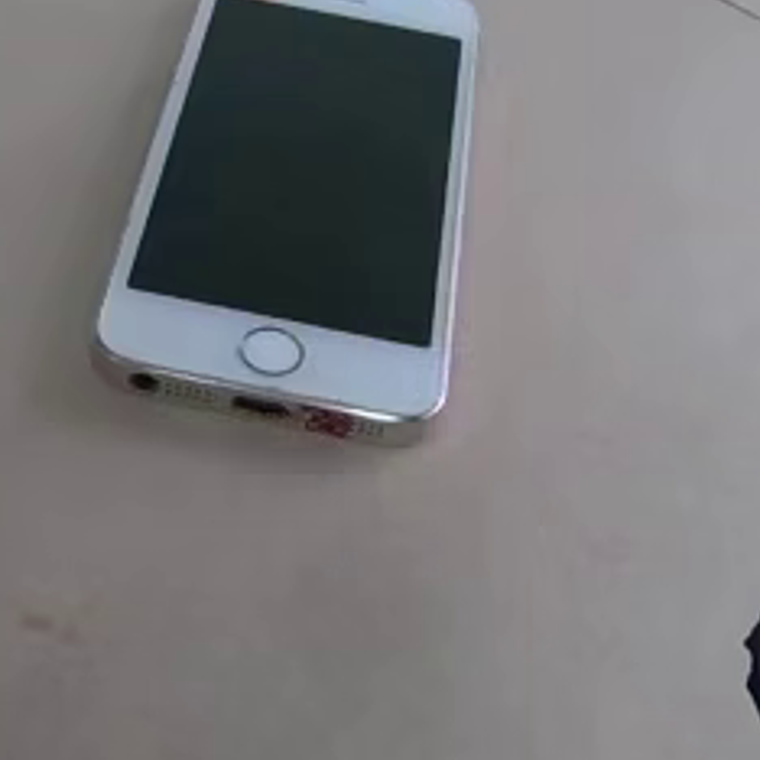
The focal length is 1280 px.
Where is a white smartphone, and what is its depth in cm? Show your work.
Location: (300, 193)
Edges: (148, 157), (459, 227)
Size in the image = √((459 − 148)² + (227 − 157)²) = 319 px
Physical size ≈ 5.4 cm
Depth = focal length × physical size ÷ size in the image = 1280 × 5.4 ÷ 319 = 21.7 cm
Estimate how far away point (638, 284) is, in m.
0.215
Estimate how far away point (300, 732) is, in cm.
16.1
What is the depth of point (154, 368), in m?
0.190
